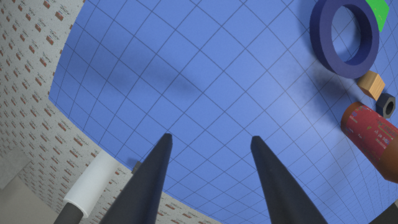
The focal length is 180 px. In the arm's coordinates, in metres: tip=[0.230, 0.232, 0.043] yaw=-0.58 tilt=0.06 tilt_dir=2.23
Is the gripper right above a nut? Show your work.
Nut: at (383, 104)
Where the gripper would land: (213, 107)
Offset right in the image ≈ 0.279 m
Offset up in the image ≈ 0.034 m
Image right, in the arm's axes = (cos(yaw), sin(yaw)) = (cos(-0.58), sin(-0.58)) = (0.836, -0.548)
Image up, in the arm's axes = (-sin(yaw), cos(yaw)) = (0.548, 0.836)
Move = offset right * image right + offset up * image up = 0.279 * (0.836, -0.548) + 0.034 * (0.548, 0.836) = (0.252, -0.124) m
New position = tip + move = (0.230, 0.232) + (0.252, -0.124) = (0.482, 0.108) m
Length of the move = sqrt(0.252^2 + (-0.124)^2) = 0.281 m
Lined up (within 0.02 m)? 0.281 >= 0.02, so no
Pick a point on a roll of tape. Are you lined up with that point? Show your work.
Roll of tape: at (325, 42)
Where the gripper would land: (213, 107)
Offset right in the image ≈ 0.120 m
Offset up in the image ≈ 0.098 m
Image right, in the arm's axes = (cos(yaw), sin(yaw)) = (cos(-0.58), sin(-0.58)) = (0.836, -0.548)
Image up, in the arm's axes = (-sin(yaw), cos(yaw)) = (0.548, 0.836)
Move = offset right * image right + offset up * image up = 0.120 * (0.836, -0.548) + 0.098 * (0.548, 0.836) = (0.154, 0.016) m
New position = tip + move = (0.230, 0.232) + (0.154, 0.016) = (0.384, 0.248) m
Length of the move = sqrt(0.154^2 + 0.016^2) = 0.155 m
Lined up (within 0.02 m)? 0.155 >= 0.02, so no
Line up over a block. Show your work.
Block: at (371, 85)
Where the gripper would land: (213, 107)
Offset right in the image ≈ 0.214 m
Offset up in the image ≈ 0.062 m
Image right, in the arm's axes = (cos(yaw), sin(yaw)) = (cos(-0.58), sin(-0.58)) = (0.836, -0.548)
Image up, in the arm's axes = (-sin(yaw), cos(yaw)) = (0.548, 0.836)
Move = offset right * image right + offset up * image up = 0.214 * (0.836, -0.548) + 0.062 * (0.548, 0.836) = (0.213, -0.065) m
New position = tip + move = (0.230, 0.232) + (0.213, -0.065) = (0.443, 0.167) m
Length of the move = sqrt(0.213^2 + (-0.065)^2) = 0.223 m
Lined up already (within 0.02 m)? 0.223 >= 0.02, so no
